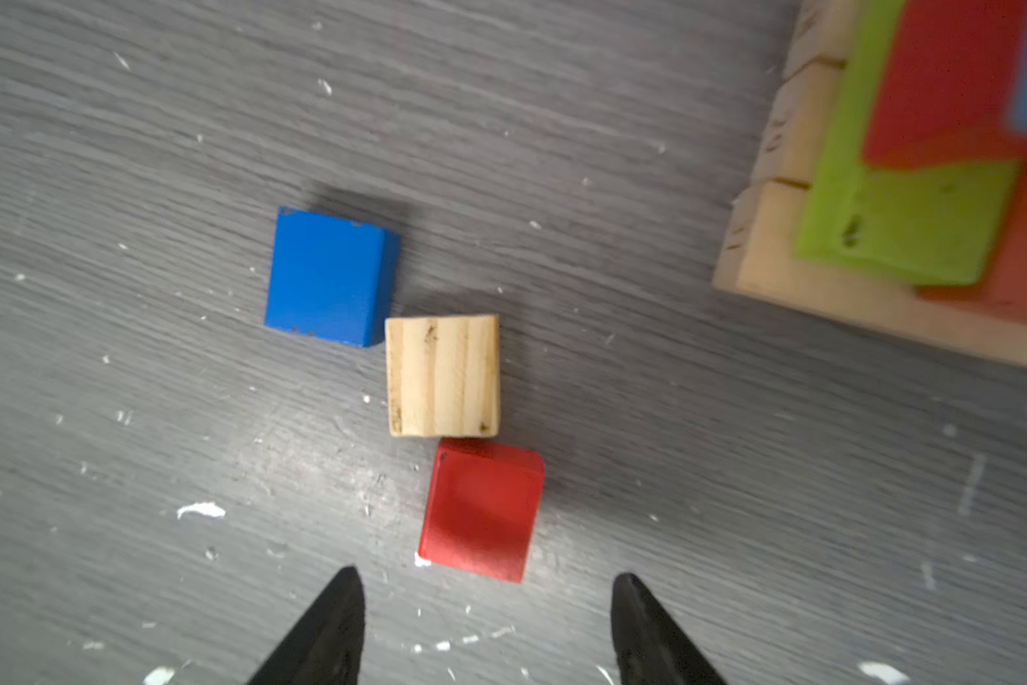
### If the aim is to nudge the lime green block @ (x=910, y=226) so it ends up nearer the tan cube @ (x=443, y=351), should the gripper contact the lime green block @ (x=910, y=226) on its right or left side from the camera's perspective?
right

### Picture a shutter sliding up over the image from the bottom. Which gets covered first: the lime green block @ (x=910, y=226) or the tan cube @ (x=443, y=351)?
the tan cube

### For an arm entering from the right edge of the camera's view, which of the lime green block @ (x=910, y=226) or the tan cube @ (x=443, y=351) is first in line?
the lime green block

